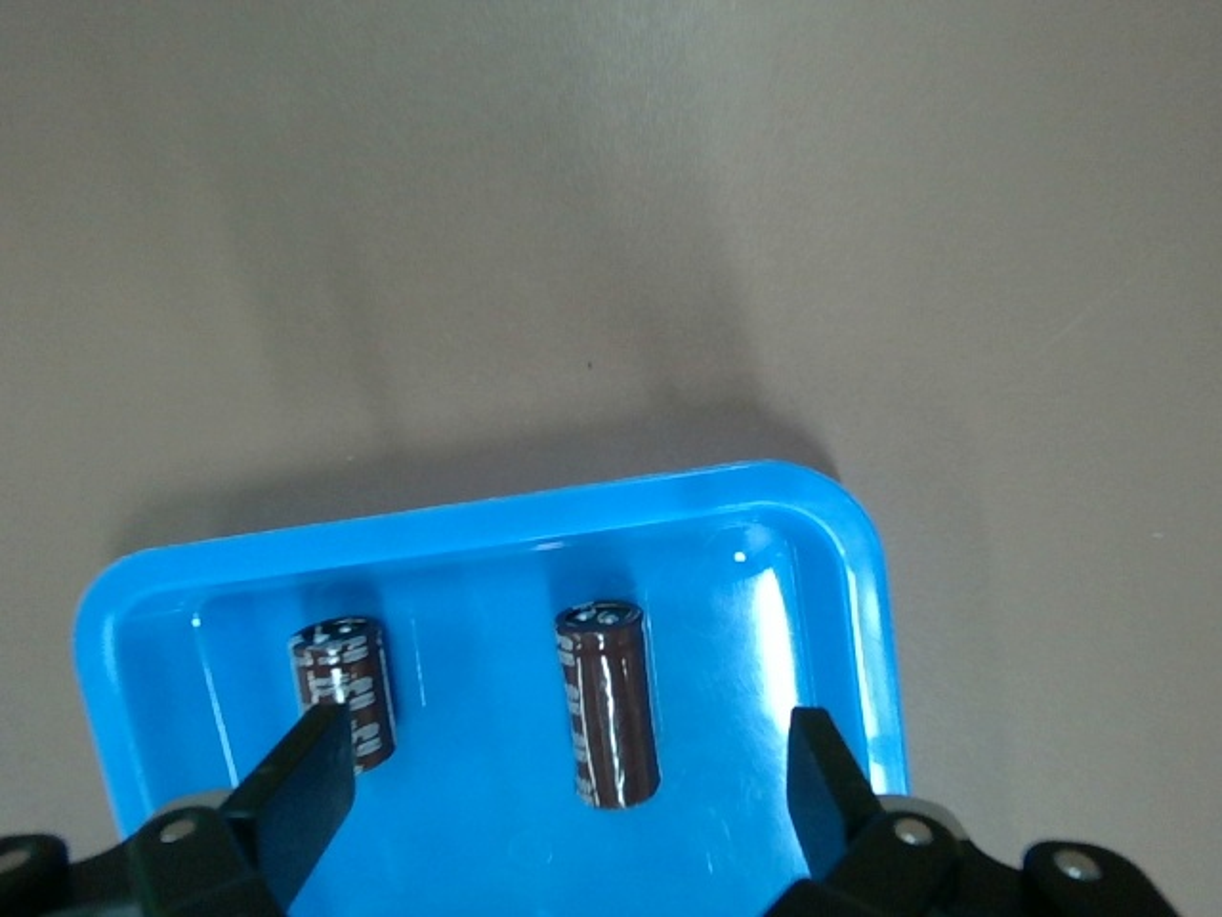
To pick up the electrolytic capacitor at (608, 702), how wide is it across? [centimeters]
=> 2.7 cm
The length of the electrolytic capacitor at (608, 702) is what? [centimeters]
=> 6.7 cm
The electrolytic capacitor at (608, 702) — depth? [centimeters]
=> 23.4 cm
